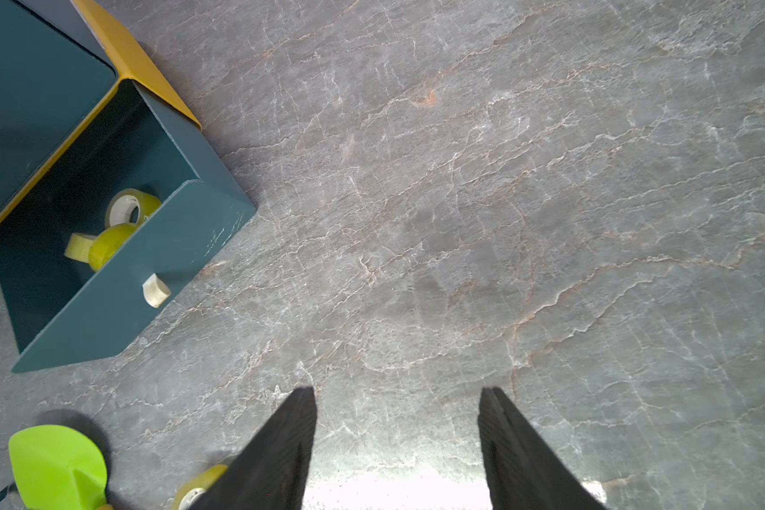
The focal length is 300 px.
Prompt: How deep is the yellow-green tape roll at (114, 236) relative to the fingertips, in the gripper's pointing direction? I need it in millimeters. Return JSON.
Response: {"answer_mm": 150}

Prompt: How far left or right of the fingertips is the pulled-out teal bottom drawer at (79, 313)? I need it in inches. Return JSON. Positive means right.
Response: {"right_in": -9.0}

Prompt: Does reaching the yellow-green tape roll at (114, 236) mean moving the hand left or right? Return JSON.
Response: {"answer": "left"}

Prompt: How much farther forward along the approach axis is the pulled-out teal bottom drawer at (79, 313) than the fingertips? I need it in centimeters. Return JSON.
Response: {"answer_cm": 10.4}

